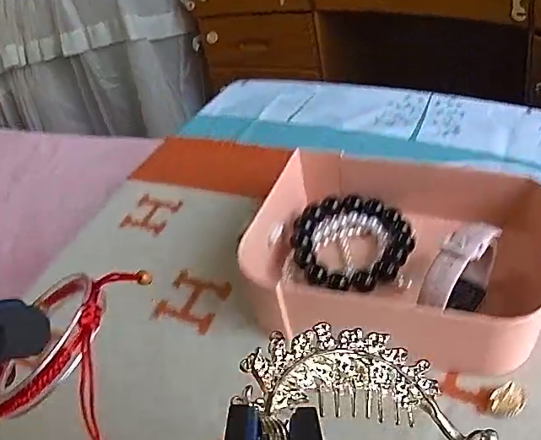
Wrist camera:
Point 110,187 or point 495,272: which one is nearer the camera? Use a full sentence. Looking at point 110,187 and point 495,272, the camera sits closer to point 495,272.
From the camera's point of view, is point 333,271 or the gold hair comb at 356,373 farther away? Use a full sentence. Measured from the camera, the farther of the gold hair comb at 356,373 and point 333,271 is point 333,271.
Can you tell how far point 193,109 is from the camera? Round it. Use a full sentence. From where the picture was taken, point 193,109 is about 1.55 metres away.
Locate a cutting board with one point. I can't see the cutting board here.
